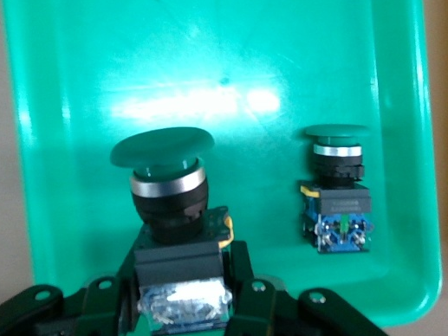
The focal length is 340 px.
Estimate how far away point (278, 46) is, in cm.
22.7
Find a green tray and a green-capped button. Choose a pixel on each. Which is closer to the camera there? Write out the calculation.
Green tray: pixel (65, 59), depth: about 21.7 cm
Green-capped button: pixel (163, 147), depth: about 14.0 cm
Comparison: 14.0 < 21.7
Closer: green-capped button
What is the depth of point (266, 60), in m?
0.227
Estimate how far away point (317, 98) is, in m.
0.230
